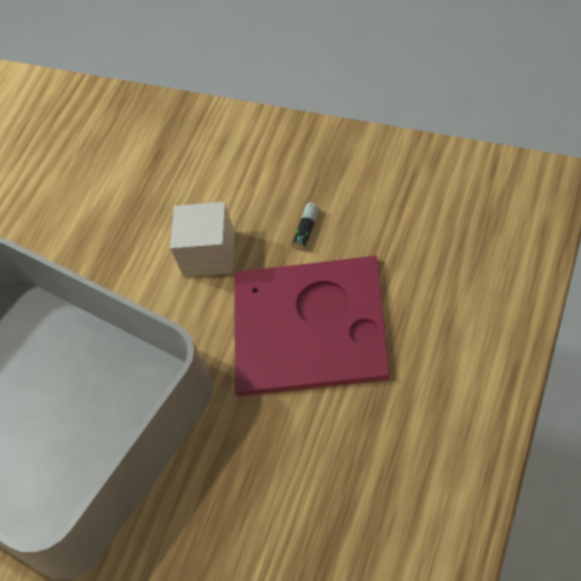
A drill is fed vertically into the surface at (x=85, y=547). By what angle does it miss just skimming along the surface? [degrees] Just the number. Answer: 0
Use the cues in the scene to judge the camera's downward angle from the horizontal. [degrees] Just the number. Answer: 56
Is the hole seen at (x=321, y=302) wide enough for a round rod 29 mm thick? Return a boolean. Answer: True
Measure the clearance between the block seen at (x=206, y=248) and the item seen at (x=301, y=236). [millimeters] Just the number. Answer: 60
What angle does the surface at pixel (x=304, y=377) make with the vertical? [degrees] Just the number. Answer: 89
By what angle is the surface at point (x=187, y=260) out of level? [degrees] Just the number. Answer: 90
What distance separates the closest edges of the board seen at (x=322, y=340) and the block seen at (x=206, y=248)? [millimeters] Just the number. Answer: 6
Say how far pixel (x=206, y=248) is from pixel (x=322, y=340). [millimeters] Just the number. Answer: 144
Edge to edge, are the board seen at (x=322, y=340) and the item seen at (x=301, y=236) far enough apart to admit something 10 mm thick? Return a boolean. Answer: True
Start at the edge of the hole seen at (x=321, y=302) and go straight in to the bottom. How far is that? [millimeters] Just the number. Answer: 7
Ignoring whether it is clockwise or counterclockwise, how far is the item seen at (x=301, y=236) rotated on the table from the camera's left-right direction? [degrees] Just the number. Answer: 72
